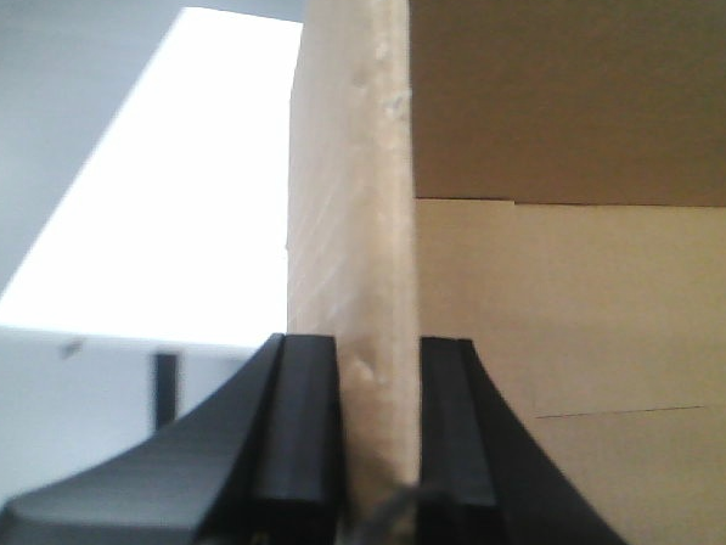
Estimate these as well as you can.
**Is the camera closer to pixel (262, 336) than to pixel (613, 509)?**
no

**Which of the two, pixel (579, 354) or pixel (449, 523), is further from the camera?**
pixel (579, 354)

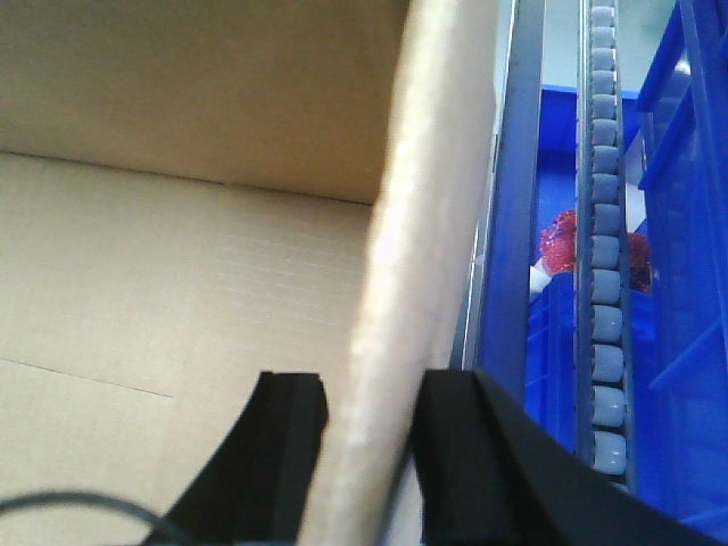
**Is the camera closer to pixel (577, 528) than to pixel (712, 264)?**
yes

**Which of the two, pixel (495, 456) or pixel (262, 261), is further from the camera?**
pixel (262, 261)

